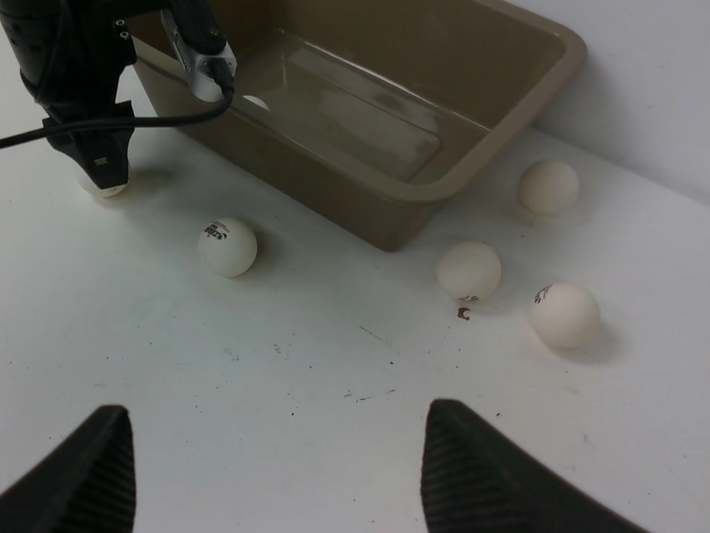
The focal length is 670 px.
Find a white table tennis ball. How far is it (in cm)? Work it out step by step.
Location: (225, 239)
Opposite edges: (207, 226), (248, 267)
Size in pixels = √((248 - 207)² + (267 - 226)²) = 58 px
True size ≈ 3.8 cm
Distance from the camera = focal length · true size / size in pixels = 670 · 3.8 / 58 = 43.9 cm
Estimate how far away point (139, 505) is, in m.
0.37
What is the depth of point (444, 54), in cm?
55.1
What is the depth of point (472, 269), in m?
0.43
